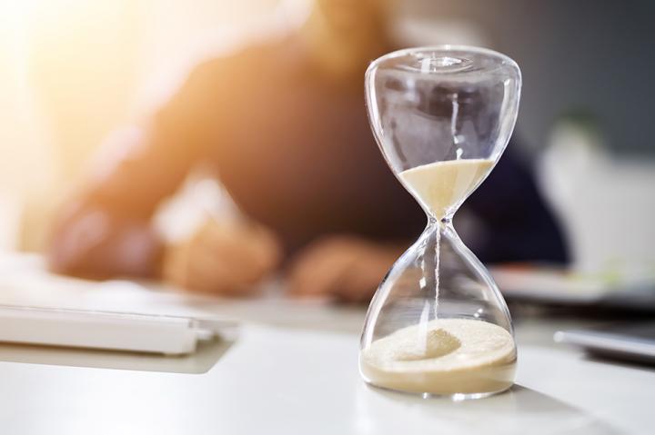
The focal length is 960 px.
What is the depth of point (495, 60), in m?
0.406
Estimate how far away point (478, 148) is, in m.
0.411
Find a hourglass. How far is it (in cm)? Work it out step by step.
Location: (438, 271)
Opposite edges: (438, 394), (444, 45)
Size in pixels = √((444 − 438)² + (394 − 45)²) = 349 px
Actual size ≈ 15.0 cm
Distance = focal length × actual size / size in pixels = 960 × 15.0 / 349 = 41.3 cm
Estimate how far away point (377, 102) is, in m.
0.417
